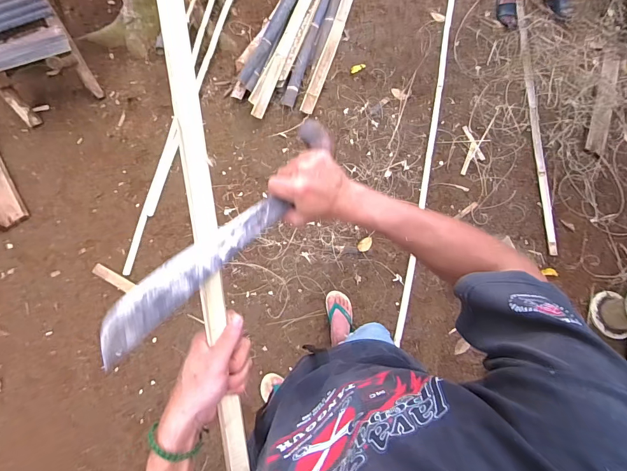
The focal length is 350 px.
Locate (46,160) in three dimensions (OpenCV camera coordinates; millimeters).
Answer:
(-1310, -379, 1771)

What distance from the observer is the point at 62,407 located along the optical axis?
1486mm

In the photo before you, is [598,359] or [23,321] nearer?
[598,359]

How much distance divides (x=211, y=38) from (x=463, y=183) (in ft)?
5.11

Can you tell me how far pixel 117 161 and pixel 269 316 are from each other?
109.0cm

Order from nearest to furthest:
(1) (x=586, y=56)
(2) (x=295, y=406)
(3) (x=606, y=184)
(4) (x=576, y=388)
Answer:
(4) (x=576, y=388), (2) (x=295, y=406), (3) (x=606, y=184), (1) (x=586, y=56)

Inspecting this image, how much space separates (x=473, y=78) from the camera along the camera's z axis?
6.021 feet

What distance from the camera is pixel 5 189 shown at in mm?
1696

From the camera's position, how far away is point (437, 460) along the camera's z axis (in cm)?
25.4

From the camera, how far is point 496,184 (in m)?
1.64

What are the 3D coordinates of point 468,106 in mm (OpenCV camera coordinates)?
(817, -682, 1781)

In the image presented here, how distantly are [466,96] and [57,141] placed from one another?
2126mm

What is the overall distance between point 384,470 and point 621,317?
1.56 m

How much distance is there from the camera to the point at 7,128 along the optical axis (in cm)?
182.7

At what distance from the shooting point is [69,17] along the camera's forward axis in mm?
1987

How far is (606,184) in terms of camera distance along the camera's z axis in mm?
1573

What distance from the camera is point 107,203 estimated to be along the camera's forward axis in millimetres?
1700

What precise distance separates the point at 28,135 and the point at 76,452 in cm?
148.0

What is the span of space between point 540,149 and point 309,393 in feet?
5.66

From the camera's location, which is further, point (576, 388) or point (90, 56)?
point (90, 56)

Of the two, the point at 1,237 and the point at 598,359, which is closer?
the point at 598,359

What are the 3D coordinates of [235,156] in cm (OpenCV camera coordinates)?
(-38.1, -39.2, 172.8)

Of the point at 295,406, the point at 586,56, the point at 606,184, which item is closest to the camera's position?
the point at 295,406
